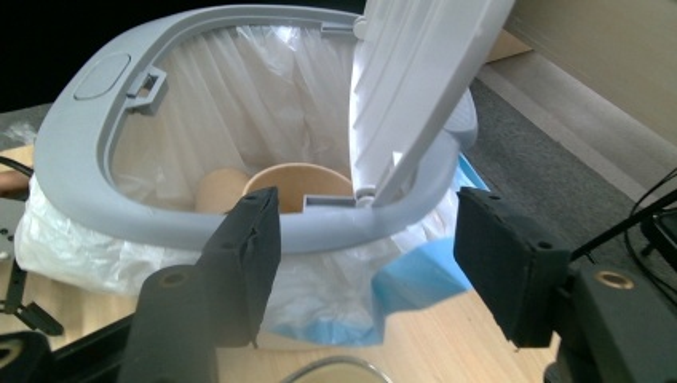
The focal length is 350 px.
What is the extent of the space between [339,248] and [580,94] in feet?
6.719

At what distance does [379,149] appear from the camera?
14.8 centimetres

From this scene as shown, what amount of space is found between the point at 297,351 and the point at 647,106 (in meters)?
1.610

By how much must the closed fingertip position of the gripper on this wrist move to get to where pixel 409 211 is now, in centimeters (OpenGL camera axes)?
(2.1, -0.2, -3.2)

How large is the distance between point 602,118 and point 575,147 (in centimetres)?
28.0

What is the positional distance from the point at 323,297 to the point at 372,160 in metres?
0.067

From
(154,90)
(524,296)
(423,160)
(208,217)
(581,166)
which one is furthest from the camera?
(581,166)

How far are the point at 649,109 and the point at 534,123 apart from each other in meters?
0.392

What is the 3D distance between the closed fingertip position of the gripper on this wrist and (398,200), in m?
0.037

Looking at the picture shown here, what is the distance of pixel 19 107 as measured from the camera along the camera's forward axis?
4.436 feet

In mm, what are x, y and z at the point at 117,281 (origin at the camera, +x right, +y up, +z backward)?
(-89, -37, -139)

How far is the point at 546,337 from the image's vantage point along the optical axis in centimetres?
7.3

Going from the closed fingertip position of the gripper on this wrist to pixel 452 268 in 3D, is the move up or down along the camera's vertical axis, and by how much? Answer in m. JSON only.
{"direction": "down", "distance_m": 0.019}

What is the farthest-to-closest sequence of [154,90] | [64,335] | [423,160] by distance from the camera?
[64,335] > [154,90] > [423,160]

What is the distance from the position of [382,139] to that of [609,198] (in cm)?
156.5

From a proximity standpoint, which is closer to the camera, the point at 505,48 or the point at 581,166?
the point at 581,166

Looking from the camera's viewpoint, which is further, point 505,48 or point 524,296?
point 505,48

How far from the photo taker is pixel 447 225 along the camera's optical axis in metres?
0.150

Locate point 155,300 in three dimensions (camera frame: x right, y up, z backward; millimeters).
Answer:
(-32, -19, -60)

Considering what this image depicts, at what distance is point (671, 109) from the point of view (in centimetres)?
124.4

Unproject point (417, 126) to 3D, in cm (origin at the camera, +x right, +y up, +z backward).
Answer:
(2.7, 2.2, -11.7)

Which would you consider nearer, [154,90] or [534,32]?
[154,90]

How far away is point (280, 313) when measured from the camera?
159 millimetres

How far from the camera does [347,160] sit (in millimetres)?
328

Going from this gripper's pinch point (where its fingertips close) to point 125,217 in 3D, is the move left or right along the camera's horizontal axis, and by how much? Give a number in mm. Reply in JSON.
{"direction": "left", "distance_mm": 93}

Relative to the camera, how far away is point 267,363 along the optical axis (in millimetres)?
331

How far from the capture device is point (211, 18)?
0.236 meters
